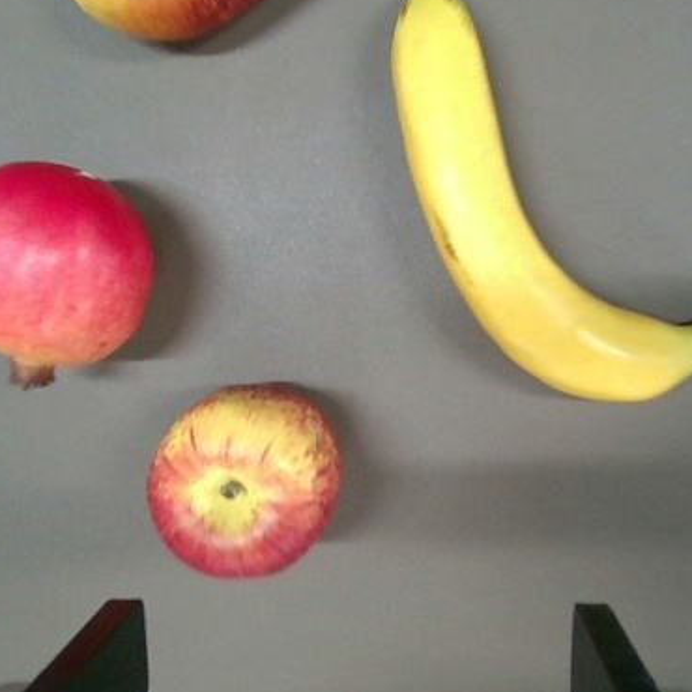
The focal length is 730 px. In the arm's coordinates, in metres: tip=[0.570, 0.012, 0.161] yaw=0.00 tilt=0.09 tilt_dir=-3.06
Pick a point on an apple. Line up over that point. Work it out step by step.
Apple: at (242, 487)
Spot straight below the gripper: (412, 474)
Error right in the image ~ -0.058 m
Error up in the image ~ 0.010 m
Image right, in the arm's axes = (cos(yaw), sin(yaw)) = (cos(0.00), sin(0.00)) = (1.000, 0.000)
Image up, in the arm's axes = (-sin(yaw), cos(yaw)) = (0.000, 1.000)
Move = error right * image right + error up * image up = -0.058 * (1.000, 0.000) + 0.010 * (0.000, 1.000) = (-0.058, 0.010) m
Target = tip + move = (0.570, 0.012) + (-0.058, 0.010) = (0.512, 0.022) m
Distance to move = sqrt((-0.058)**2 + 0.010**2) = 0.059 m
Lined up to begin with (within 0.02 m)? 0.059 >= 0.02, so no
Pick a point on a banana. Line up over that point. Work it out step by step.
Banana: at (588, 346)
Spot straight below the gripper: (412, 474)
Error right in the image ~ 0.070 m
Error up in the image ~ 0.058 m
Image right, in the arm's axes = (cos(yaw), sin(yaw)) = (cos(0.00), sin(0.00)) = (1.000, 0.000)
Image up, in the arm's axes = (-sin(yaw), cos(yaw)) = (0.000, 1.000)
Move = error right * image right + error up * image up = 0.070 * (1.000, 0.000) + 0.058 * (0.000, 1.000) = (0.070, 0.058) m
Target = tip + move = (0.570, 0.012) + (0.070, 0.058) = (0.640, 0.070) m
Distance to move = sqrt(0.070**2 + 0.058**2) = 0.091 m
Lined up to begin with (within 0.02 m)? 0.091 >= 0.02, so no
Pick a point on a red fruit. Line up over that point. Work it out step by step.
Red fruit: at (47, 253)
Spot straight below the gripper: (412, 474)
Error right in the image ~ -0.121 m
Error up in the image ~ 0.096 m
Image right, in the arm's axes = (cos(yaw), sin(yaw)) = (cos(0.00), sin(0.00)) = (1.000, 0.000)
Image up, in the arm's axes = (-sin(yaw), cos(yaw)) = (0.000, 1.000)
Move = error right * image right + error up * image up = -0.121 * (1.000, 0.000) + 0.096 * (0.000, 1.000) = (-0.121, 0.096) m
Target = tip + move = (0.570, 0.012) + (-0.121, 0.096) = (0.449, 0.108) m
Distance to move = sqrt((-0.121)**2 + 0.096**2) = 0.154 m
Lined up to begin with (within 0.02 m)? 0.154 >= 0.02, so no
